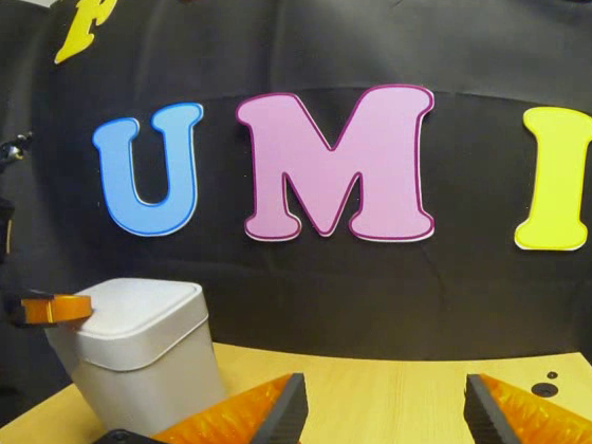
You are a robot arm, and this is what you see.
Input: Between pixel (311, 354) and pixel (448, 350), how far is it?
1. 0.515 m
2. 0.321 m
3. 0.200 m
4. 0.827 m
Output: 2. 0.321 m
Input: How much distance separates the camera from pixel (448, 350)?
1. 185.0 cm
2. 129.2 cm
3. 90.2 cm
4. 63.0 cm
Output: 4. 63.0 cm
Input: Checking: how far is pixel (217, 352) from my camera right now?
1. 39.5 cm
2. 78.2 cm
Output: 2. 78.2 cm
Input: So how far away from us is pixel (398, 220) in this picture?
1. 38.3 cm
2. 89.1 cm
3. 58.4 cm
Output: 3. 58.4 cm
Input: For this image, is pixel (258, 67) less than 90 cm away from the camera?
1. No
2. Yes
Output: 2. Yes
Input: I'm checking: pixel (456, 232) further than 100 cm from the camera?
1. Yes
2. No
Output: 2. No
